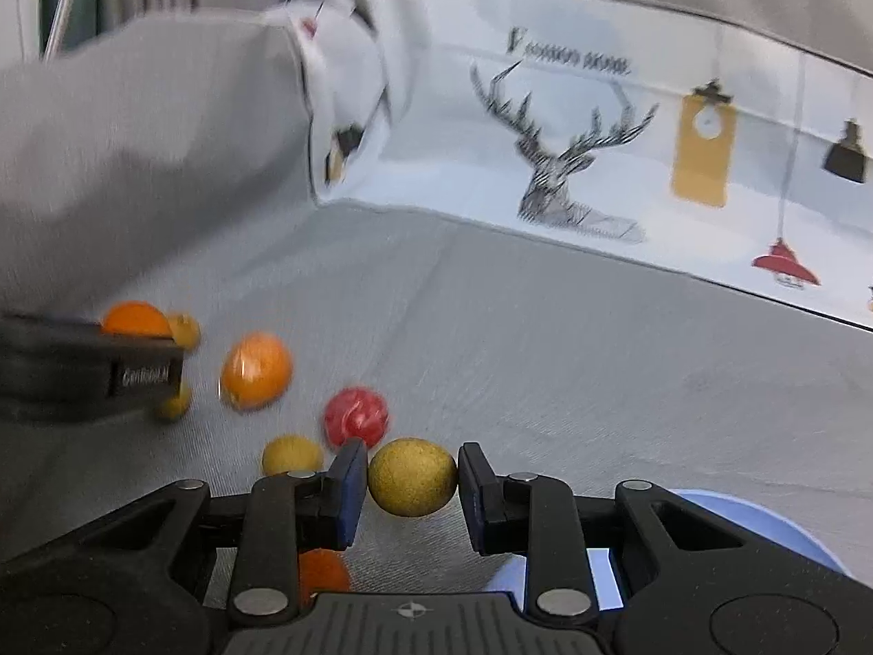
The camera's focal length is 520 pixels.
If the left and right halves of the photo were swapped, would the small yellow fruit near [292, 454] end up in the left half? No.
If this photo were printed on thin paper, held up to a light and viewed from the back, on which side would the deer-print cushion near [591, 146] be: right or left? Left.
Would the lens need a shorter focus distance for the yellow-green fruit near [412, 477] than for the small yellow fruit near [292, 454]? Yes.
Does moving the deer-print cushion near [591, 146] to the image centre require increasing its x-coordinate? No.
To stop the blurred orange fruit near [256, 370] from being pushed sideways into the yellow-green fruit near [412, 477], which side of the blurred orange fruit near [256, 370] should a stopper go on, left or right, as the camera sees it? Right.
